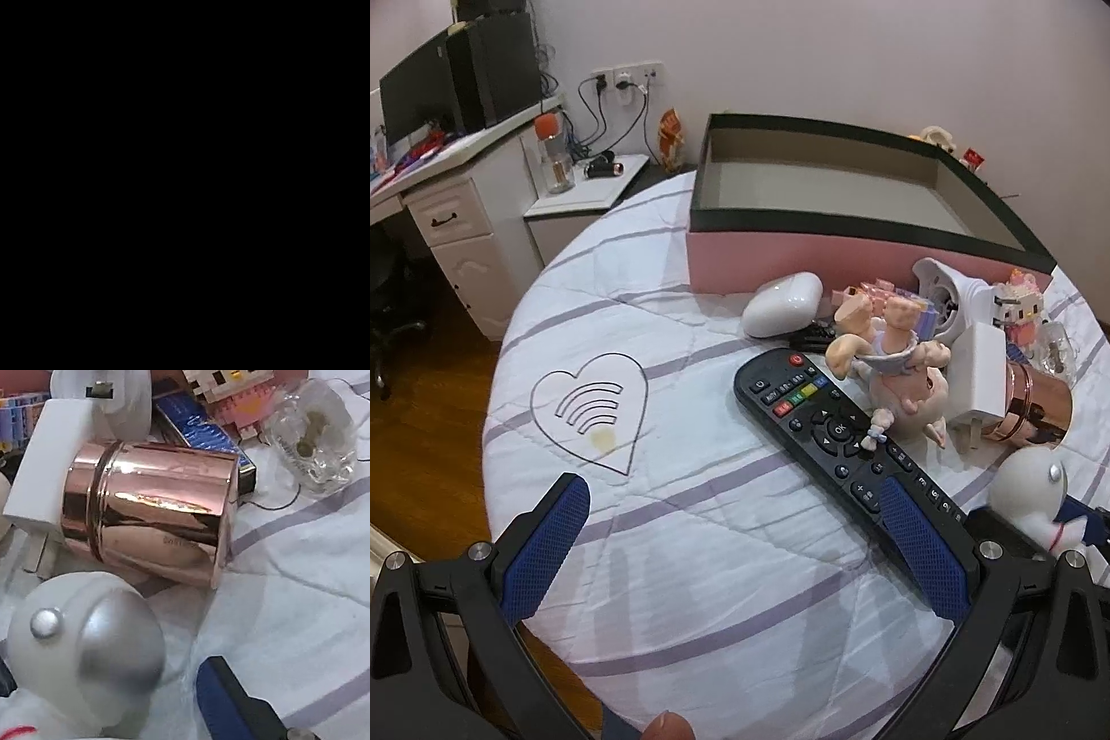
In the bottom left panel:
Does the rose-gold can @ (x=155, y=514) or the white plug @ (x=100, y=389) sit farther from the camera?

the white plug

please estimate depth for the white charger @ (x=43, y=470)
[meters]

0.121 meters

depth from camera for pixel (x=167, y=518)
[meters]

0.111 meters

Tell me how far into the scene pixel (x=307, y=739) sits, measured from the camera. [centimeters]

7.8 centimeters

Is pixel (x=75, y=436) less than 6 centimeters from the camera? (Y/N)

N

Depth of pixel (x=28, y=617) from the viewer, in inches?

3.5 inches

